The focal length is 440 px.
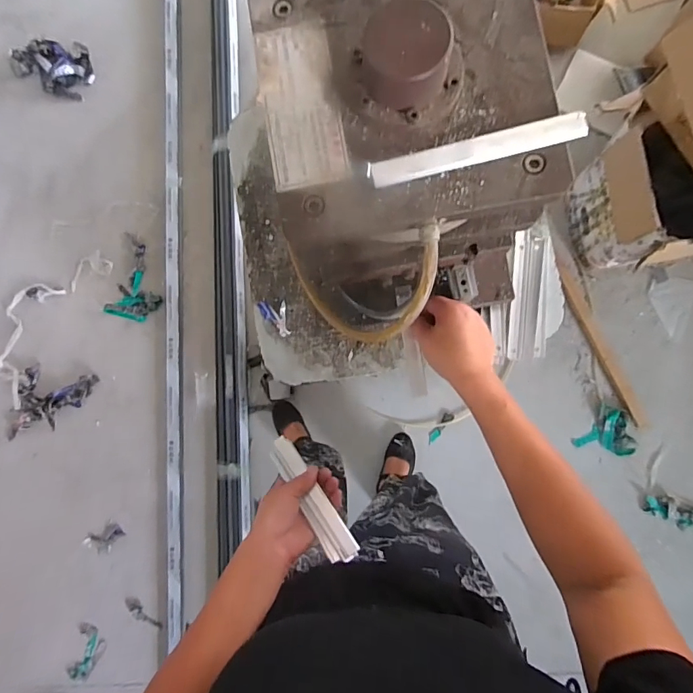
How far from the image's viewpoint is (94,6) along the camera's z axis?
162.7cm

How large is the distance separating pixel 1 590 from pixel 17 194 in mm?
1412

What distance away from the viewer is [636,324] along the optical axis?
1.451 metres

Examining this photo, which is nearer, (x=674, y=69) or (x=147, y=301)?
(x=674, y=69)

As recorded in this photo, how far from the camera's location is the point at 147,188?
156.8 centimetres

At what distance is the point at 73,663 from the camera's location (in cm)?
142.6

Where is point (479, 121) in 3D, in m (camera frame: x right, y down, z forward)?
(0.102, -0.173, 0.344)

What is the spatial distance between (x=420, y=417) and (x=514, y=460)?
1025 millimetres

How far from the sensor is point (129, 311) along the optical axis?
1.513 meters

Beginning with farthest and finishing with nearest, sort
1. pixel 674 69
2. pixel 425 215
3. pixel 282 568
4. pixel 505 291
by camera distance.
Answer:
1. pixel 674 69
2. pixel 505 291
3. pixel 282 568
4. pixel 425 215

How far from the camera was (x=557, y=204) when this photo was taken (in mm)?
1562

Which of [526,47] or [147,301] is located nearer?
[526,47]

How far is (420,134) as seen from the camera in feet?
1.123

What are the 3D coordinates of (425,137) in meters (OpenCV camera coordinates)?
(0.061, -0.161, 0.343)

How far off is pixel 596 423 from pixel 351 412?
31.44 inches

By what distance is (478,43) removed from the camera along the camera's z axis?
34.9cm

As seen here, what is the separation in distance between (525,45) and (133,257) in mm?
1524

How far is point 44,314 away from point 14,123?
2.357 feet

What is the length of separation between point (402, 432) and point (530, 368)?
1.545 ft

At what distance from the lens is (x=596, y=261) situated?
1420mm

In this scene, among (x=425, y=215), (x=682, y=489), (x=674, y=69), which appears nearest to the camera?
(x=425, y=215)

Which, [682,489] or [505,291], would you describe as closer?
[505,291]

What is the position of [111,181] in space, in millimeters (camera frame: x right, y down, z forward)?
(-871, -608, 1611)
